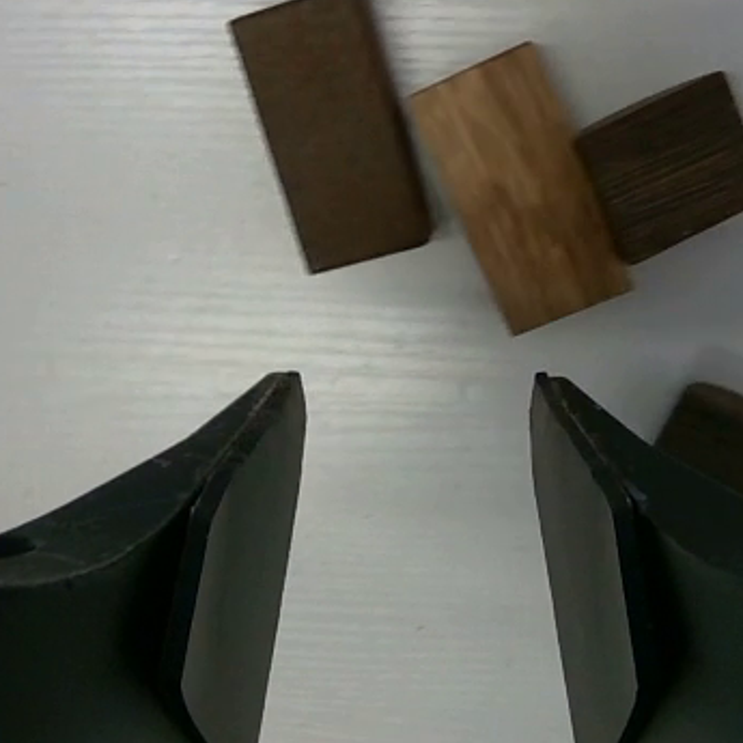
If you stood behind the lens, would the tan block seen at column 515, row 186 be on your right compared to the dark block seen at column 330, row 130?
Yes
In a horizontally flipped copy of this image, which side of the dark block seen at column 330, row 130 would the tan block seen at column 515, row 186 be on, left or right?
Left
